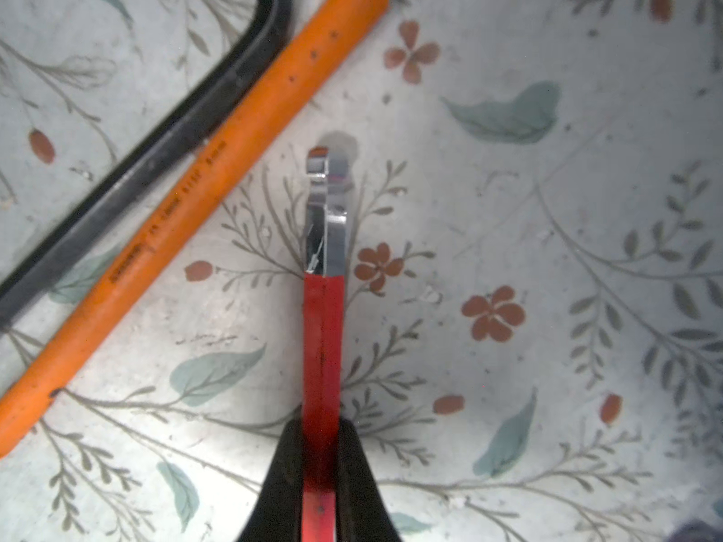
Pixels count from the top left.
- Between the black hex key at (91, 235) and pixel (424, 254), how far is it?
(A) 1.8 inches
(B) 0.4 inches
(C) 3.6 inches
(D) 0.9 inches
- C
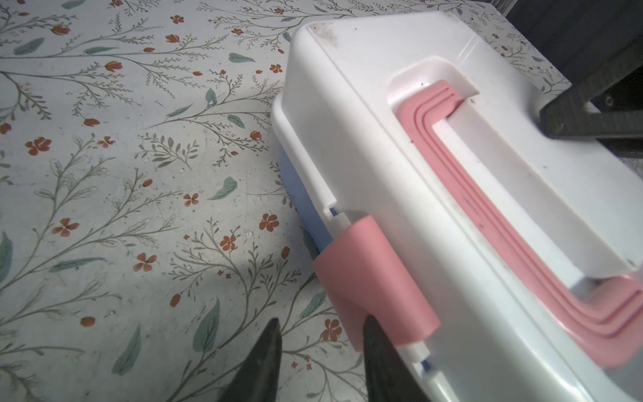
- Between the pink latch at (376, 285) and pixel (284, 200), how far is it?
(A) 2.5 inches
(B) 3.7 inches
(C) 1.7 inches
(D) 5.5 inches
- D
